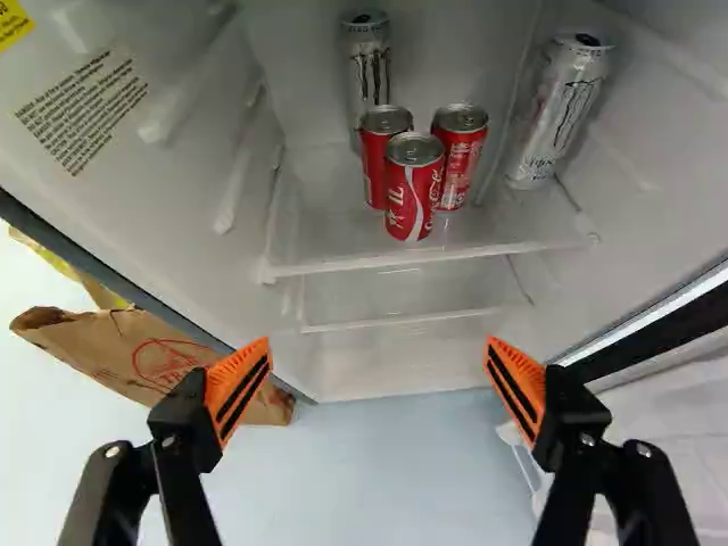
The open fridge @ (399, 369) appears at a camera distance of sixty-one centimetres.
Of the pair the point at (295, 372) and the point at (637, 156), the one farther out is the point at (295, 372).
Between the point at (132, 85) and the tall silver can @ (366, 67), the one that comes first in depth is the point at (132, 85).
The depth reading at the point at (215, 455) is twelve centimetres.
